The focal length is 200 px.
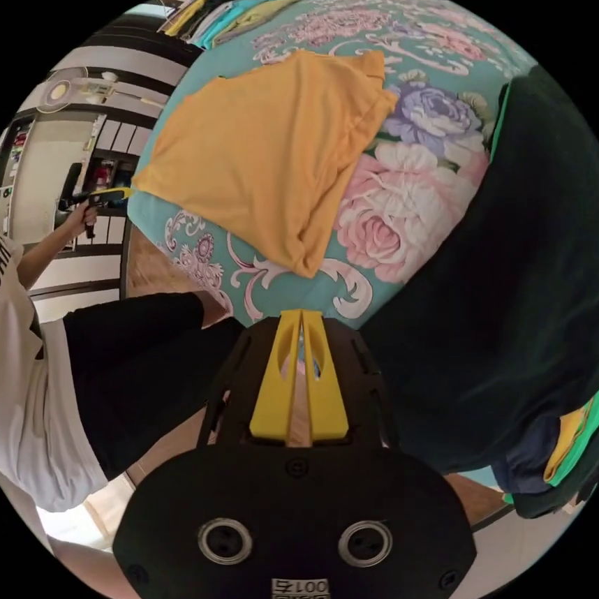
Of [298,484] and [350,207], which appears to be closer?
[298,484]

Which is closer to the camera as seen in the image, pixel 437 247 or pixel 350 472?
pixel 350 472

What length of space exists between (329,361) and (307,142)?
206 mm

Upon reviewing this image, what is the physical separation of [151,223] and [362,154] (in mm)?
466

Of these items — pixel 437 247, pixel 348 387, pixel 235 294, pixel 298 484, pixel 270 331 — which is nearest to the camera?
pixel 298 484

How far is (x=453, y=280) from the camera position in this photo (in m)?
0.12

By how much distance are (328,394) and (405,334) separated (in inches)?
4.43

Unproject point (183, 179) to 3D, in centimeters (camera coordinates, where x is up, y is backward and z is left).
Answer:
(21.7, -27.7, 20.1)

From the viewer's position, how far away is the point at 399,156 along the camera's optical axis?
5.83 inches

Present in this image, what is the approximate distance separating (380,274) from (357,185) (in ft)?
0.30

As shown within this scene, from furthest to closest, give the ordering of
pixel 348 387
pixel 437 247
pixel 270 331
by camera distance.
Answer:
pixel 437 247 → pixel 270 331 → pixel 348 387

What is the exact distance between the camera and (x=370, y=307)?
0.17m

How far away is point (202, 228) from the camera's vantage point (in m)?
0.27

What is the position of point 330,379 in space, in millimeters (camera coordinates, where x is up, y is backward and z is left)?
(-32, -74, -13)

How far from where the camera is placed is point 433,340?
0.440 ft

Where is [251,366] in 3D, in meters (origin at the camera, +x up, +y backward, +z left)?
(-0.028, -0.078, 0.020)

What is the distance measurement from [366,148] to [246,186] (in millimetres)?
143

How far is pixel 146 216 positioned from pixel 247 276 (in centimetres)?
41.4

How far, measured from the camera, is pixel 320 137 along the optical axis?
16.0cm

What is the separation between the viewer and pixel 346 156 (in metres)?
0.16

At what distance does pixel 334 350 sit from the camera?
3.43 inches

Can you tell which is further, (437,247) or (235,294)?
(235,294)

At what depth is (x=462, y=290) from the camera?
117 mm
